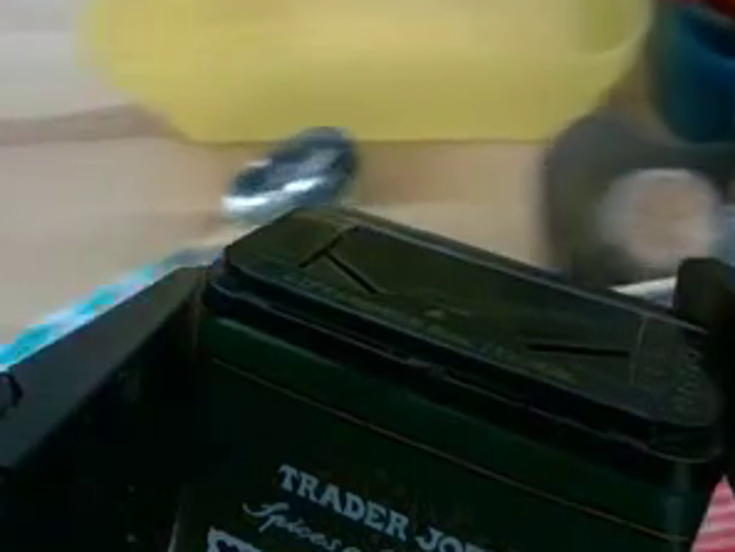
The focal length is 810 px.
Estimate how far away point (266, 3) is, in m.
0.351
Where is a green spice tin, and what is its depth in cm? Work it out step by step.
Position in the image: (459, 464)
Opposite edges: (204, 417), (716, 417)
Span in pixels = 716 − 204 = 512 px
Actual span ≈ 5.4 cm
Depth = focal length × actual span / span in pixels = 810 × 5.4 / 512 = 8.5 cm
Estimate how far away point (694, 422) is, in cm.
7.6
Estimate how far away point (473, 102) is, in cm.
27.5
